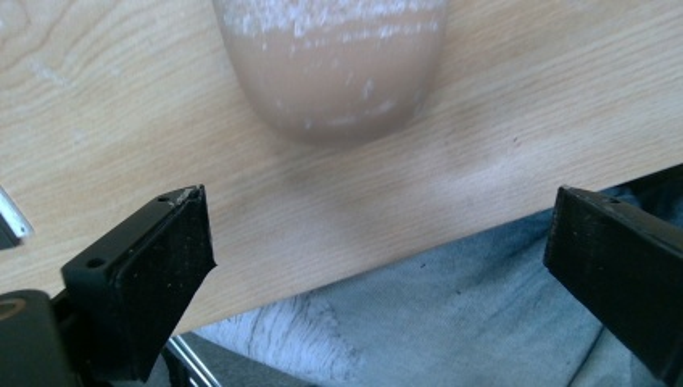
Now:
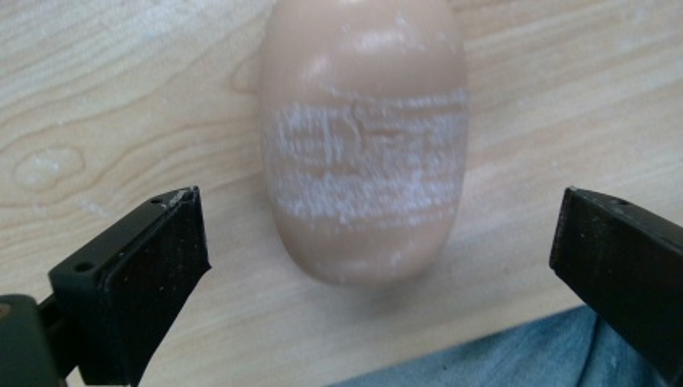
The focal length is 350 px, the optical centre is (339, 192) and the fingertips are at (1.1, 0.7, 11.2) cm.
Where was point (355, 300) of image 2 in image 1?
[340, 182]
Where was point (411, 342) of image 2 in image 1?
[408, 234]
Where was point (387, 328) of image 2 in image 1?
[379, 216]
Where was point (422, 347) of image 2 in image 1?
[421, 242]
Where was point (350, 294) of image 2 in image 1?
[336, 174]
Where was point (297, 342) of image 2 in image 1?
[281, 234]
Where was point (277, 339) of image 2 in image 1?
[260, 230]
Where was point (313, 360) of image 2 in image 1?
[300, 255]
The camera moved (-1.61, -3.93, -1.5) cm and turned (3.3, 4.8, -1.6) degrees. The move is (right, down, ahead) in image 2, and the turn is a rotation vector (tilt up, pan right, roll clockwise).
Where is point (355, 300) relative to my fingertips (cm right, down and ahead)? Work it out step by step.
Same point in image 1: (340, 182)
Lens distortion: small
With the camera's turn undone = (340, 182) rotated by (-3.3, -4.8, 1.6) degrees = (311, 202)
Parallax in y = 202 - 300 = -98 px
Pixels from centre = 202 - 192 = 10 px
Depth = (focal length × move down - pixels from centre × move ahead) / parallax = (350 × (-3.93) - 10 × (-1.5)) / (-98) = (-1375.5 - (-15)) / (-98) = -1360.5 / (-98) = 13.9 cm
Right of the camera = (x - centre x) × depth / focal length = (355 - 339) × 13.9 / 350 = 0.6 cm
Down from the camera = (y - centre y) × depth / focal length = (300 - 192) × 13.9 / 350 = 4.3 cm
Offset = (right, down, depth) - fingertips = (0.6, 4.3, 13.9) - (1.1, 0.7, 11.2) = (-0.5, 3.6, 2.7) cm
Is that point where the fingertips would close? no
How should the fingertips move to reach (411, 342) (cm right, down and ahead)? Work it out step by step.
Same point in image 1: (408, 234)
Lens distortion: small
With the camera's turn undone = (408, 234) rotated by (-3.3, -4.8, 1.6) degrees = (377, 255)
Parallax in y = 255 - 342 = -87 px
Pixels from centre = 255 - 192 = 63 px
Depth = (focal length × move down - pixels from centre × move ahead) / parallax = (350 × (-3.93) - 63 × (-1.5)) / (-87) = (-1375.5 - (-94.5)) / (-87) = -1281 / (-87) = 14.7 cm
Right of the camera = (x - centre x) × depth / focal length = (411 - 339) × 14.7 / 350 = 3.0 cm
Down from the camera = (y - centre y) × depth / focal length = (342 - 192) × 14.7 / 350 = 6.3 cm
Offset = (right, down, depth) - fingertips = (3.0, 6.3, 14.7) - (1.1, 0.7, 11.2) = (1.9, 5.6, 3.5) cm
Is that point where the fingertips would close? no
